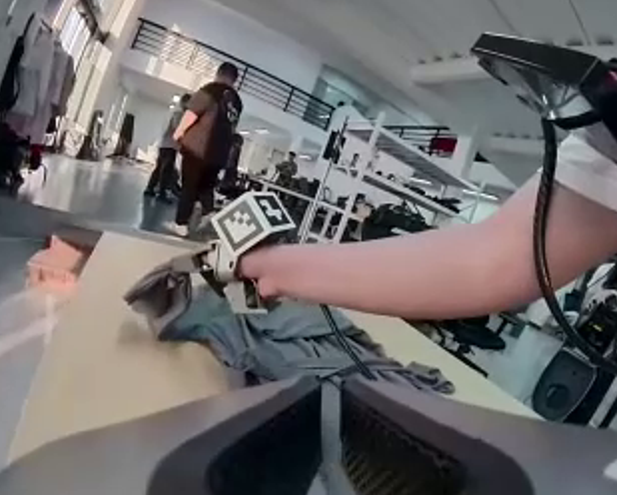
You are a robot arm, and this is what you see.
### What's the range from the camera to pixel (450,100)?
The picture puts pixel (450,100) at a depth of 3.38m.

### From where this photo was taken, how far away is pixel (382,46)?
The distance from the camera to pixel (382,46) is 2.77m.

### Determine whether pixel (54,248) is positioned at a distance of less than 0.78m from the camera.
No.

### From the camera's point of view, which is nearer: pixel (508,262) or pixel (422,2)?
Of pixel (508,262) and pixel (422,2), the one in front from the camera's view is pixel (508,262).

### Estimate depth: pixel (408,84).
Looking through the camera, pixel (408,84) is about 3.10m away.

